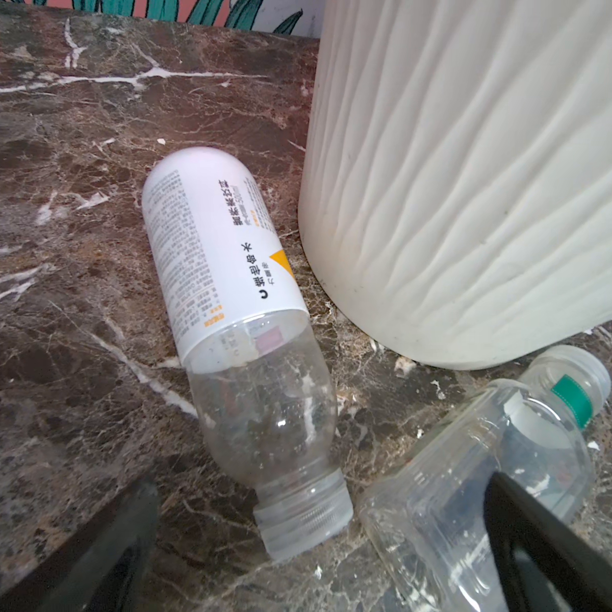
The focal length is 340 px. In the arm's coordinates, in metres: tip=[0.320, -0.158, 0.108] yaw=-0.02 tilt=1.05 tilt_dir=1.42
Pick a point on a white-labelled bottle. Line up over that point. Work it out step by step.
White-labelled bottle: pixel (252, 360)
Going straight down, the gripper lands at: (287, 505)
Error right in the image ≈ -0.019 m
Error up in the image ≈ 0.051 m
Image right, in the arm's axes = (cos(yaw), sin(yaw)) = (cos(-0.02), sin(-0.02)) = (1.000, -0.020)
Image up, in the arm's axes = (-sin(yaw), cos(yaw)) = (0.020, 1.000)
Move = error right · image right + error up · image up = -0.019 · (1.000, -0.020) + 0.051 · (0.020, 1.000) = (-0.018, 0.051) m
Target = tip + move = (0.320, -0.158) + (-0.018, 0.051) = (0.302, -0.107) m
Distance to move = √((-0.018)² + 0.051²) = 0.054 m
Lined up before the move (within 0.02 m)? 0.054 ≥ 0.02, so no
